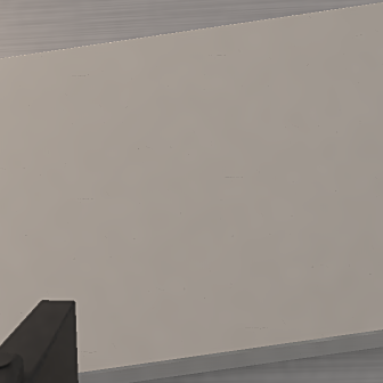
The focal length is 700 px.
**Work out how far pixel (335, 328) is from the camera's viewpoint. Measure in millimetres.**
224 millimetres.

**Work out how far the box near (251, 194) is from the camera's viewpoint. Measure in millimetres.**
248 millimetres.

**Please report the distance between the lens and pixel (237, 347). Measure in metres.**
0.225 metres.

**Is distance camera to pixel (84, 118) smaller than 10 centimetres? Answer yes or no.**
No.

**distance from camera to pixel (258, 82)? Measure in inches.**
10.6 inches.

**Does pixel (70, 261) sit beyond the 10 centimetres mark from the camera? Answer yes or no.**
Yes.

